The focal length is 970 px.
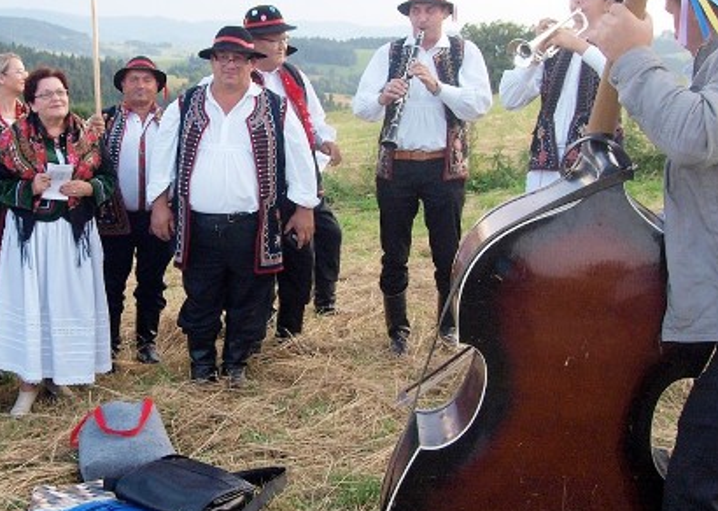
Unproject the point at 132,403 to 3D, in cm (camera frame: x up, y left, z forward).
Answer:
(-69, 106, 443)

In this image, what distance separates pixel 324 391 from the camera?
5.31 m

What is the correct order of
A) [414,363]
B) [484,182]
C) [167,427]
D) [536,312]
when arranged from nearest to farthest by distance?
[536,312] → [167,427] → [414,363] → [484,182]

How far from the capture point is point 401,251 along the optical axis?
595 centimetres

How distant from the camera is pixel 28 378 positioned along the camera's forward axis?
4.92m

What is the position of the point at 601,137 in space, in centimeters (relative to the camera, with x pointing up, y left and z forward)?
(29, -60, 255)

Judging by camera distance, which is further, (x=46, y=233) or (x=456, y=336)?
(x=46, y=233)

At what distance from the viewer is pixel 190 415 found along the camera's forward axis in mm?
4940

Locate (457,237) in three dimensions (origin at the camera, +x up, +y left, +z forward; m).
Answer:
(0.11, -0.57, 5.93)

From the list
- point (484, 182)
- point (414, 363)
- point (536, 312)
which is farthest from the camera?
point (484, 182)

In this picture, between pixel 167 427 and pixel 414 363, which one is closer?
pixel 167 427

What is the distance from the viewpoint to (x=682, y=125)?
2242 mm

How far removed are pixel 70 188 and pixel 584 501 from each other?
3.39m

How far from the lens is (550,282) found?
2.41m

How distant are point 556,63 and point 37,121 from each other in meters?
2.78

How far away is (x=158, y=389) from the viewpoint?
5.31m

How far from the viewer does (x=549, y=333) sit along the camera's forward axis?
95.1 inches

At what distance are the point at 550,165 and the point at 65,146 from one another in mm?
2565

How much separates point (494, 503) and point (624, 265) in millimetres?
666

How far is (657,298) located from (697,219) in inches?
8.0

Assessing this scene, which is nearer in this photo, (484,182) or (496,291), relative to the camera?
(496,291)

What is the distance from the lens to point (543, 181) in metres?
5.25

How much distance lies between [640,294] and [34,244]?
3.49 metres
